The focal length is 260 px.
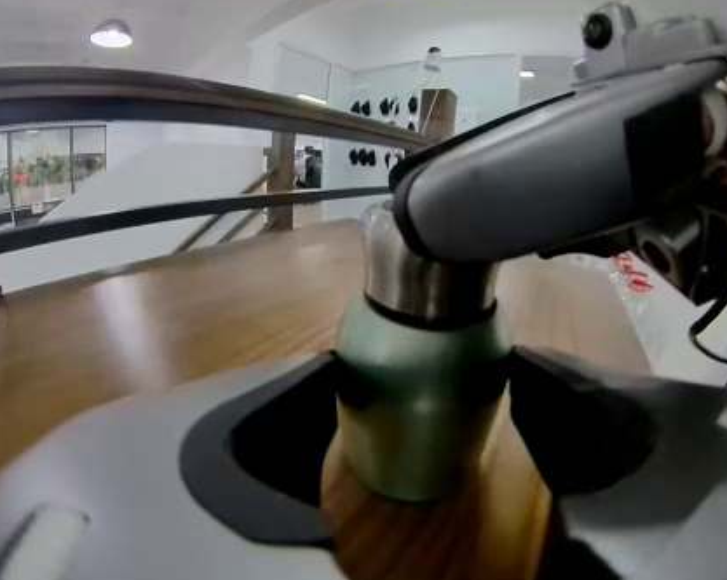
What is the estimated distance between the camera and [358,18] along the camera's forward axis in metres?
2.508

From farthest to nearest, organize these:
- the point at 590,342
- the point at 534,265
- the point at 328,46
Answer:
the point at 328,46, the point at 534,265, the point at 590,342

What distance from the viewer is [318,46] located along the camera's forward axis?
2.525m

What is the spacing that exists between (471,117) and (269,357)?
10.688 feet

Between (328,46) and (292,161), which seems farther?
(328,46)

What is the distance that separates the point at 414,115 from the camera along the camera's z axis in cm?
285.6

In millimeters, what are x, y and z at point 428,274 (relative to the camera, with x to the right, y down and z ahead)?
(20, -4, 79)

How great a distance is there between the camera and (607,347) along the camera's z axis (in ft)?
0.621

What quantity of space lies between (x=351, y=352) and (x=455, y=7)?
3.880 metres

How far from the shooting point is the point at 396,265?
8.2 cm

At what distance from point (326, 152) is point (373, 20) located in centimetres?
212.0

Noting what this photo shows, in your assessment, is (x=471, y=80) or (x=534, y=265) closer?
(x=534, y=265)

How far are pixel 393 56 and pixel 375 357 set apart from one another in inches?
159.19

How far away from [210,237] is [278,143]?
35.14 inches

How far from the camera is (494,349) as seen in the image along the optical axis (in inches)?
3.60

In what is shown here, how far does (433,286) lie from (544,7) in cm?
364.6

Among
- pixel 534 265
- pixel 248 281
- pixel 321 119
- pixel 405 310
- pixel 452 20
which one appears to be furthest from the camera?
pixel 452 20

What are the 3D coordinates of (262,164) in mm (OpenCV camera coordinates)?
(-876, -993, 1989)

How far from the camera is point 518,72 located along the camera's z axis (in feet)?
6.081

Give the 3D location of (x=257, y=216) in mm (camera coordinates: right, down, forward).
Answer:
(-883, -564, 2067)

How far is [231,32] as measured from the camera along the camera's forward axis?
186.4 cm

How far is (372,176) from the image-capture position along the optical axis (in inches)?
141.91

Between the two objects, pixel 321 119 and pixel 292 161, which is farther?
pixel 292 161
